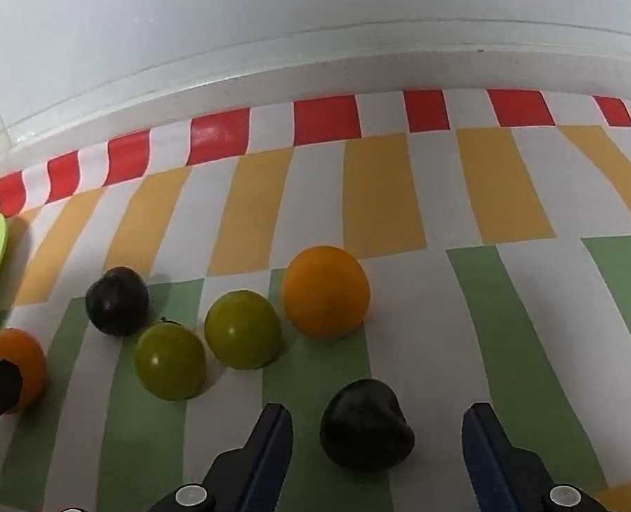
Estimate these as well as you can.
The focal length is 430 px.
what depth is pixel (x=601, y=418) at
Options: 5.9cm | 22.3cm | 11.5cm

11.5cm

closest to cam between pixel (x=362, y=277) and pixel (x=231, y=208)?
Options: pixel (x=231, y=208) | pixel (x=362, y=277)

pixel (x=362, y=277)

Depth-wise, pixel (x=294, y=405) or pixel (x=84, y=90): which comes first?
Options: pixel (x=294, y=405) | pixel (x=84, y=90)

pixel (x=294, y=405)

